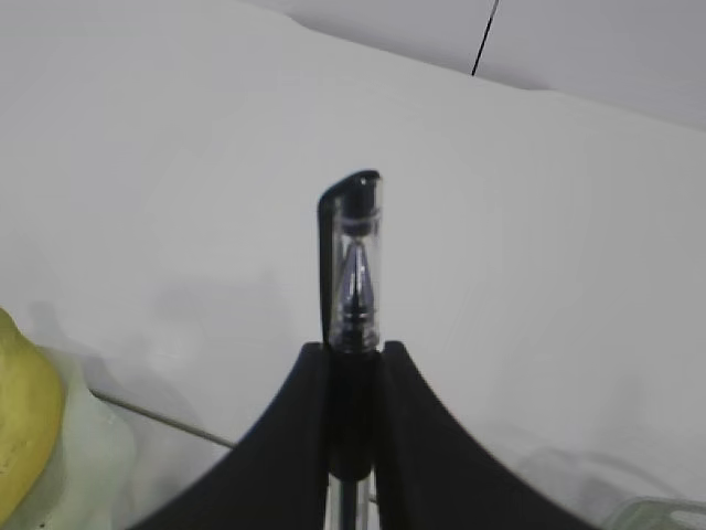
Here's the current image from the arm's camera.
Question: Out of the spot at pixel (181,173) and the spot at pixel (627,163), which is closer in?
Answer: The spot at pixel (181,173), I think.

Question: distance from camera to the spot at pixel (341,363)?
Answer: I'd say 107 millimetres.

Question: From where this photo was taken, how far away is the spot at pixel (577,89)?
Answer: It's about 736 millimetres away.

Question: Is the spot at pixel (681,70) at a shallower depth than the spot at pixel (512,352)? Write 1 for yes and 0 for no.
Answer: 0

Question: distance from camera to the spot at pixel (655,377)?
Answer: 446 millimetres.

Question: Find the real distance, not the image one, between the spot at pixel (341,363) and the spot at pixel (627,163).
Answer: Straight line: 645 millimetres.

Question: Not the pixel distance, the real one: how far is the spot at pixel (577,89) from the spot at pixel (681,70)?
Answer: It's about 120 millimetres.

